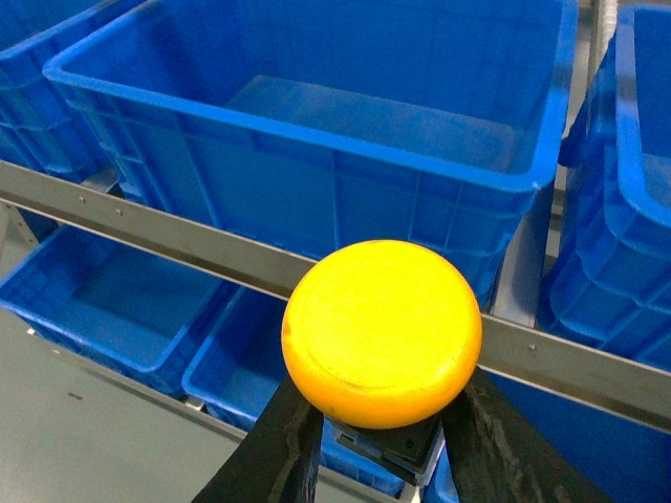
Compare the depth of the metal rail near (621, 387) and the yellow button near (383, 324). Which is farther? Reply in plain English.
Probably the metal rail.
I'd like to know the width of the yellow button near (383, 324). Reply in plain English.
Somewhere near 3.5 centimeters.
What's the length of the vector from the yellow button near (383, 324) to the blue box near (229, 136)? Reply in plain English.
Straight line: 28.3 centimeters.
